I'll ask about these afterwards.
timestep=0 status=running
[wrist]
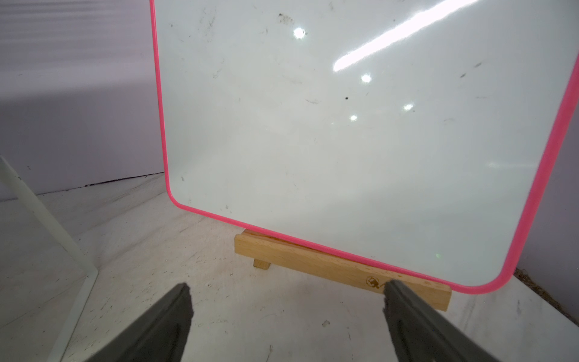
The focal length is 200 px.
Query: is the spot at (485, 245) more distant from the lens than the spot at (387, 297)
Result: yep
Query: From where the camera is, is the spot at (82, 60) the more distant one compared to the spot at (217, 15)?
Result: yep
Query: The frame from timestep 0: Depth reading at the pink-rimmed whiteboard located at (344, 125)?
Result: 16.8 cm
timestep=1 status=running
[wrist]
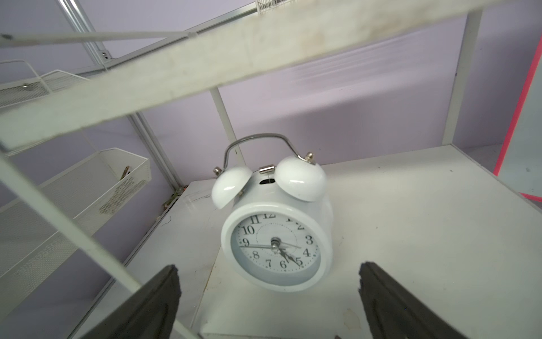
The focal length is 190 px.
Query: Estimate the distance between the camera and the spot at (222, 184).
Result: 13.3 cm
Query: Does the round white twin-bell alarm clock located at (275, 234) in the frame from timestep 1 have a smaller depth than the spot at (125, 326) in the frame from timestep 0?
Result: yep
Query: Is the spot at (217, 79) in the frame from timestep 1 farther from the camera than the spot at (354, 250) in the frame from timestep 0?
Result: nope
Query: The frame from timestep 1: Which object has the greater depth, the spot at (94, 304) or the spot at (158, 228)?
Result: the spot at (158, 228)
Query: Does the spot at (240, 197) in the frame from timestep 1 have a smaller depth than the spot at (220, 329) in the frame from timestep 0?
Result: yep
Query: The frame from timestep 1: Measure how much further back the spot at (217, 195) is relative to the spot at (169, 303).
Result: 4.3 cm
